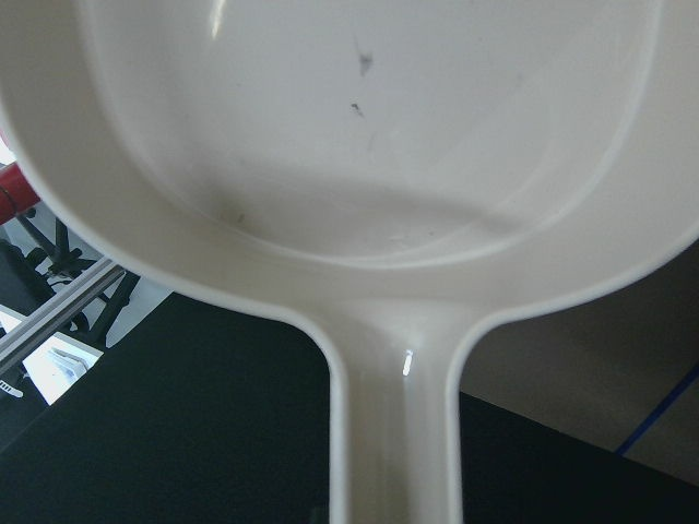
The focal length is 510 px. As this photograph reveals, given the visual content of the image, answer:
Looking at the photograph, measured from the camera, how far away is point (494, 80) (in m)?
0.170

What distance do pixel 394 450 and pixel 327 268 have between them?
0.213 feet

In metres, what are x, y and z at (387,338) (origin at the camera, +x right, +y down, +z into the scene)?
(0.010, 0.019, 0.130)

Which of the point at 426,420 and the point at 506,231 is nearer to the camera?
the point at 426,420

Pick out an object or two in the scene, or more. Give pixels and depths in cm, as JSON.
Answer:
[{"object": "beige dustpan", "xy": [350, 143], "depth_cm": 17.5}]

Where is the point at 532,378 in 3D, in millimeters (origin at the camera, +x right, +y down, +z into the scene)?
(231, 143, 643)

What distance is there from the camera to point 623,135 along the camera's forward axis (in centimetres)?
16.2

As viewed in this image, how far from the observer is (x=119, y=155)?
0.166m

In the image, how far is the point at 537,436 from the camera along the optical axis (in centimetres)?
72.9

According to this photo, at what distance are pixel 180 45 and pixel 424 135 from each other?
0.088 metres

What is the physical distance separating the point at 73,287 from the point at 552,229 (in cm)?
75.1

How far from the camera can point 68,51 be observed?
0.521 ft

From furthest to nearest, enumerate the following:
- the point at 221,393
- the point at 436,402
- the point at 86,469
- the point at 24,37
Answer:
the point at 221,393, the point at 86,469, the point at 24,37, the point at 436,402

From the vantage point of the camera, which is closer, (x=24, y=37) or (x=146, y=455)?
(x=24, y=37)

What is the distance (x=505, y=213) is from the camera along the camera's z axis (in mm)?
171

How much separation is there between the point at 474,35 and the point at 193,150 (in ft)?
0.335

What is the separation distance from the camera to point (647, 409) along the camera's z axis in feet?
1.978

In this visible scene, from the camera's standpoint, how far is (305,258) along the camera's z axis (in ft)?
0.560
